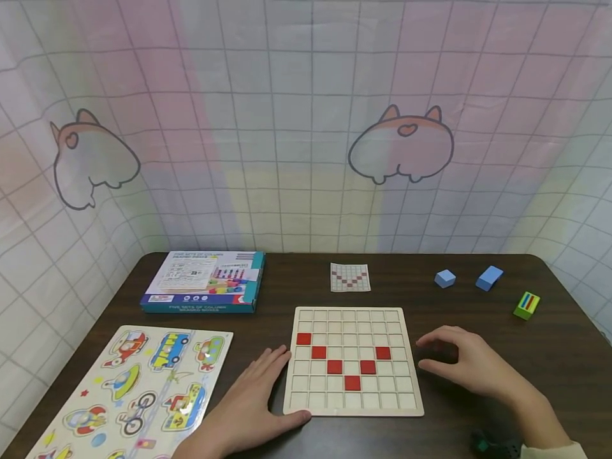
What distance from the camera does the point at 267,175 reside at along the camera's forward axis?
67.5 cm

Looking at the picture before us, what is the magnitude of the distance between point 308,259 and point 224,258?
7.87 inches

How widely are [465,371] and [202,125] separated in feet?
2.100

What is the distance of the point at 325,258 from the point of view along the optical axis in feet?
2.612

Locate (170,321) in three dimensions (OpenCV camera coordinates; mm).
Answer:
(-270, 206, 665)

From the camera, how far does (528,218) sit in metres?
0.704

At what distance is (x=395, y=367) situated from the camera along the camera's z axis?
0.551 m

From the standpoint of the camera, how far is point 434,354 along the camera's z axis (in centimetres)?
56.3

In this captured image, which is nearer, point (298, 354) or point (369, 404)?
point (369, 404)

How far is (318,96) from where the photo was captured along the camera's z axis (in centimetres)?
55.1

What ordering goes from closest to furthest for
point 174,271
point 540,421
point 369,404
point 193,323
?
point 540,421
point 369,404
point 193,323
point 174,271

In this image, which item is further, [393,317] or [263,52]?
[393,317]

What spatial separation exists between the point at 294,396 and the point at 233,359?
135 millimetres

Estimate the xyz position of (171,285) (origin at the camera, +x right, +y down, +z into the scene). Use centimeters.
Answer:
(-28.4, 13.3, 70.1)

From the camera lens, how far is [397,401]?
506mm

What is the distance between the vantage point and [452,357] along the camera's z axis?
547 mm

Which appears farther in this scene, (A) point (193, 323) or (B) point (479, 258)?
(B) point (479, 258)

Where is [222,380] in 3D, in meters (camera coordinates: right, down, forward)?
(-0.140, 0.285, 0.554)

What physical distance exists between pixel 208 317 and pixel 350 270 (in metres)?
0.332

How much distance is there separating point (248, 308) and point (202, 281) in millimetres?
130

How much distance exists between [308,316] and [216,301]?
0.191 meters

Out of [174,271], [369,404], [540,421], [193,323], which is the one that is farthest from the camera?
[174,271]

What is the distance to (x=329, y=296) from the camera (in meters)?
0.701
